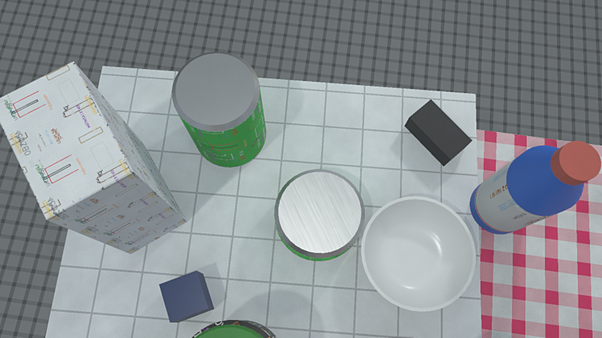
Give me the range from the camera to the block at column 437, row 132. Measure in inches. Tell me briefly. The depth is 19.9 in.
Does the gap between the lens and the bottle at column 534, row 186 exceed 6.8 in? Yep
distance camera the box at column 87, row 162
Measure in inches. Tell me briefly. I'd estimate 13.1 in.
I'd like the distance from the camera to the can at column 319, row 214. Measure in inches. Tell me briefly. The camera is 18.4 in from the can at column 319, row 214.
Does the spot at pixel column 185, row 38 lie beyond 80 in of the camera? Nope
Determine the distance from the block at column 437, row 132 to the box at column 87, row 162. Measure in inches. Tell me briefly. Close to 12.9 in.
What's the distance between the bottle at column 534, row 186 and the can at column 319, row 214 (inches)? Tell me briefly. ~7.2 in
